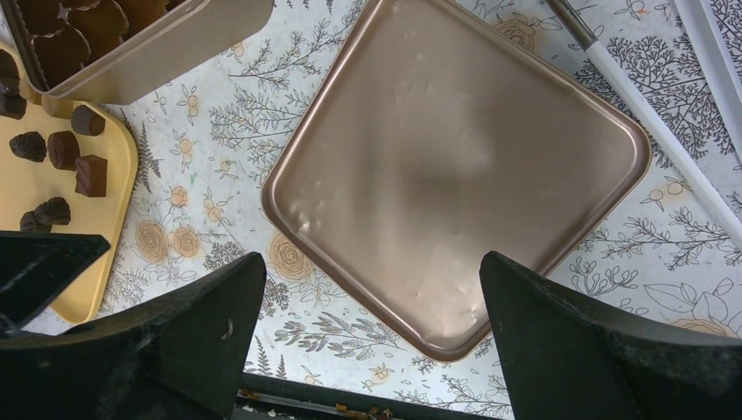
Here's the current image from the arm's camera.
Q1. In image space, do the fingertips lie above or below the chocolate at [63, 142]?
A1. In the picture, the fingertips are below the chocolate at [63, 142].

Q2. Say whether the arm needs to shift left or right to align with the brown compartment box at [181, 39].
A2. I'm going with left.

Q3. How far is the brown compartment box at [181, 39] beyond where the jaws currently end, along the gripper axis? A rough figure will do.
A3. 17 centimeters or so.

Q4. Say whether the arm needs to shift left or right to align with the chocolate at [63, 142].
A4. I'd say left.

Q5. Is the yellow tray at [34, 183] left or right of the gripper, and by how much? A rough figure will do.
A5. Approximately 35 centimeters left.

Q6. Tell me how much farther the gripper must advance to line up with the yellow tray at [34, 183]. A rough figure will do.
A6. Around 19 centimeters to go.

